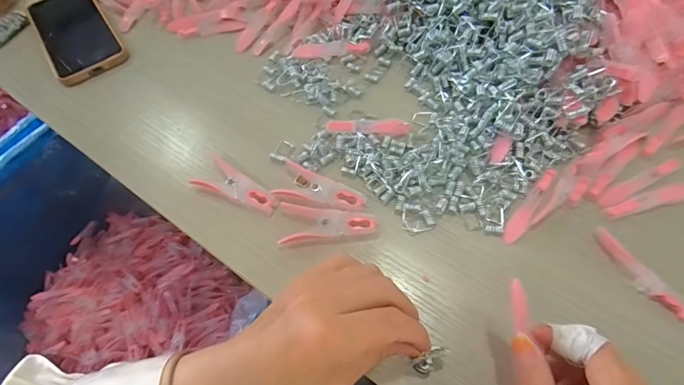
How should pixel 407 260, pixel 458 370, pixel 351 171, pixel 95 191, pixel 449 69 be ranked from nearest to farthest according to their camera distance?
pixel 458 370 < pixel 407 260 < pixel 351 171 < pixel 449 69 < pixel 95 191

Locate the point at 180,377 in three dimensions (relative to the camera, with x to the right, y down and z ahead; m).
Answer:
(-0.099, 0.114, 0.245)

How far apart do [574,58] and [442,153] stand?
0.145 m

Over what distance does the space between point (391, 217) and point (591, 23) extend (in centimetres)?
25.0

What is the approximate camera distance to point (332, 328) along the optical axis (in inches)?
8.49

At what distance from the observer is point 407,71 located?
1.331ft

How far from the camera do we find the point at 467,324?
0.288m

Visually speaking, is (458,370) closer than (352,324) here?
No

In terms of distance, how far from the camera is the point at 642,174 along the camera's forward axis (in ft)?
1.080

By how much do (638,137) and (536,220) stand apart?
12.4 cm

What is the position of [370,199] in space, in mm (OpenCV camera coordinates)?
(24, 6, 335)

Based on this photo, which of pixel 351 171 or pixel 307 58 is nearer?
pixel 351 171

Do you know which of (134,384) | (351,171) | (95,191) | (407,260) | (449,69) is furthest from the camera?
(95,191)

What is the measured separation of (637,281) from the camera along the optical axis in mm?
288

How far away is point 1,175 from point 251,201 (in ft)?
2.559

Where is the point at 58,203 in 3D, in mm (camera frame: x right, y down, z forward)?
(-634, 25, 890)

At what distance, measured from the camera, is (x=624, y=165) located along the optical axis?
33.6 centimetres

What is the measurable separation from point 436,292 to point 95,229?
972mm

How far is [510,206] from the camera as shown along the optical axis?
0.324 m

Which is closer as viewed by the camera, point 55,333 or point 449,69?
point 449,69

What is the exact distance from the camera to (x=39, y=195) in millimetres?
875

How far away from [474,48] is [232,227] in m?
0.277

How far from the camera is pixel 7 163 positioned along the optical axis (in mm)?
810
